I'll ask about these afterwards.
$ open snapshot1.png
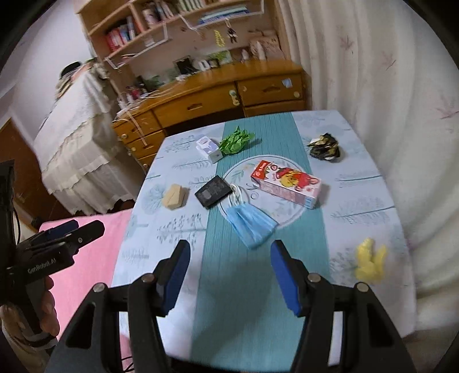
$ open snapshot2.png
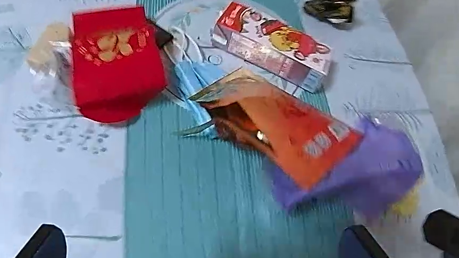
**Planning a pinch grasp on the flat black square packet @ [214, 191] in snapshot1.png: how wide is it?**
For the flat black square packet @ [214, 191] in snapshot1.png, the width is 73 mm.

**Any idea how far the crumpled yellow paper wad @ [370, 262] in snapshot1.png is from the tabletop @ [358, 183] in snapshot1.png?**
From the crumpled yellow paper wad @ [370, 262] in snapshot1.png to the tabletop @ [358, 183] in snapshot1.png it is 189 mm.

